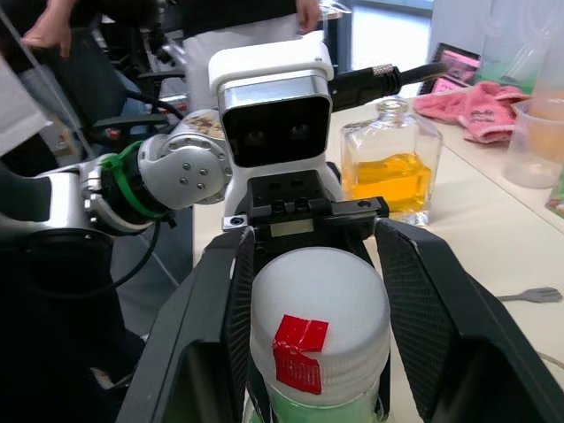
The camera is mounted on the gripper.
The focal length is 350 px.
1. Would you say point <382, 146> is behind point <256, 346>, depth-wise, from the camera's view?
yes
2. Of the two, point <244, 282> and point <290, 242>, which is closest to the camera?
point <244, 282>
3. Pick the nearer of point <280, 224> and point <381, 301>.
point <381, 301>
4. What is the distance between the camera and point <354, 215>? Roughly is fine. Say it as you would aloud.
one hundred forty millimetres
